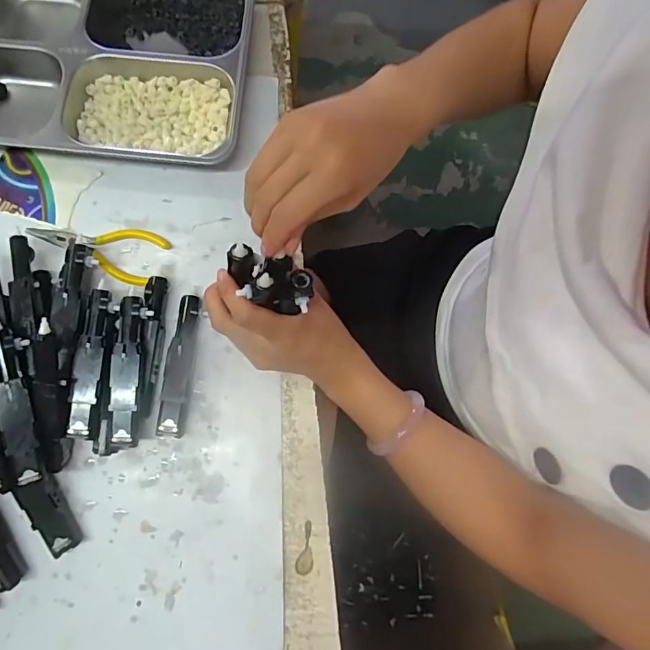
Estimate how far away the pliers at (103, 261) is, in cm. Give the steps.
Edge pixels: (27, 227), (143, 285)
Physical size parallel to the image plane ≈ 11.9 cm
Size in the image = √((143 - 27)² + (285 - 227)²) = 130 px
Focal length ≈ 440 px
Distance = focal length × physical size / size in the image = 440 × 11.9 / 130 = 40.3 cm
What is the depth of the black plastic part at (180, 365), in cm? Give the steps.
Edge pixels: (187, 294), (169, 436)
Physical size parallel to the image plane ≈ 12.5 cm
Size in the image = √((187 - 169)² + (436 - 294)²) = 143 px
Distance = focal length × physical size / size in the image = 440 × 12.5 / 143 = 38.5 cm
